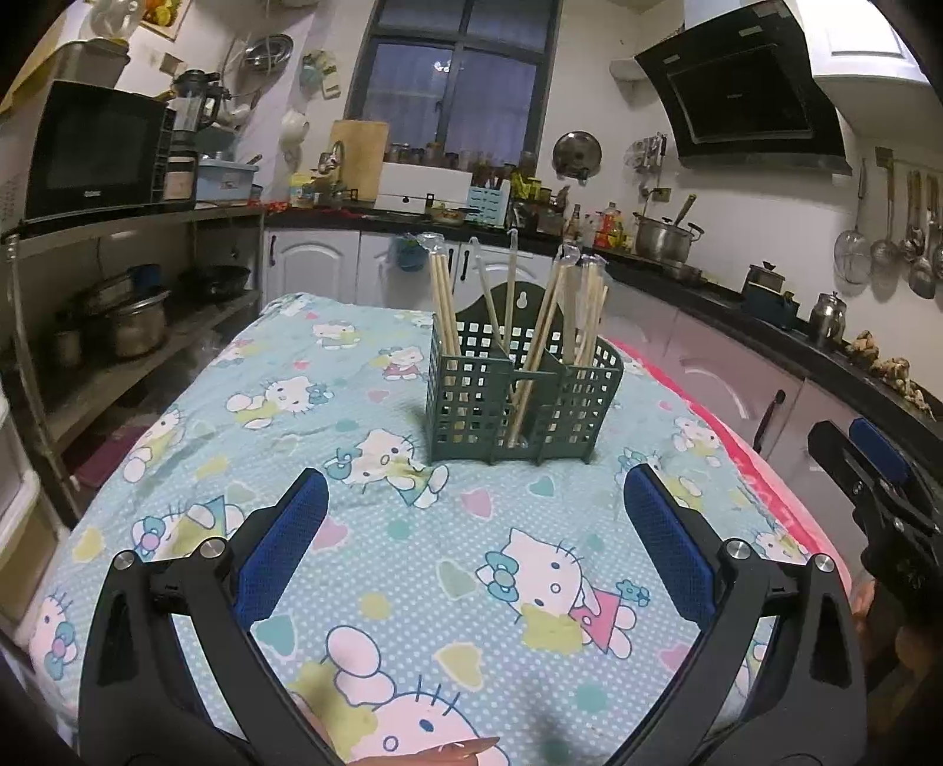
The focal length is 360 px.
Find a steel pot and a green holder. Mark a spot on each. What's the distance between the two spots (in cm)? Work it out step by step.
Steel pot: at (659, 240), depth ≈ 113.7 cm
Green holder: at (470, 389), depth ≈ 30.7 cm
Offset in the image plane ≈ 85.5 cm
Depth offset = 113.7 - 30.7 = 83.0 cm
Distance = √(offset in the image plane² + depth offset²) = √(85.5² + 83.0²) = 119.2 cm
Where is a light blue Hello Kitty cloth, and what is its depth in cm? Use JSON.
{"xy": [453, 602], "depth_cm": 19.6}
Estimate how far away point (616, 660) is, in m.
0.160
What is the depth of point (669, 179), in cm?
145.0
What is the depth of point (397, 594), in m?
0.195
